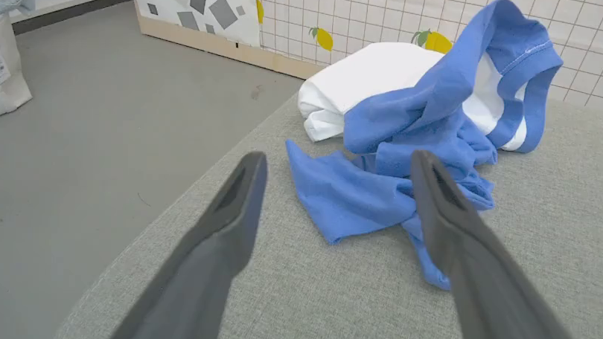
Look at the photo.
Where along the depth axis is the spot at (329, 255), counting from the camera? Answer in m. 0.259
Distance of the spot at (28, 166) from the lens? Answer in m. 0.903
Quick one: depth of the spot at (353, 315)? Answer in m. 0.227
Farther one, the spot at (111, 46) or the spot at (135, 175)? spot at (111, 46)
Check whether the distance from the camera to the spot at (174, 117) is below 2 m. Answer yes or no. yes
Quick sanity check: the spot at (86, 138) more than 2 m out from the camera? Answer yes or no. no
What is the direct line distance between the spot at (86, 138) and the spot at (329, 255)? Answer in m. 0.938
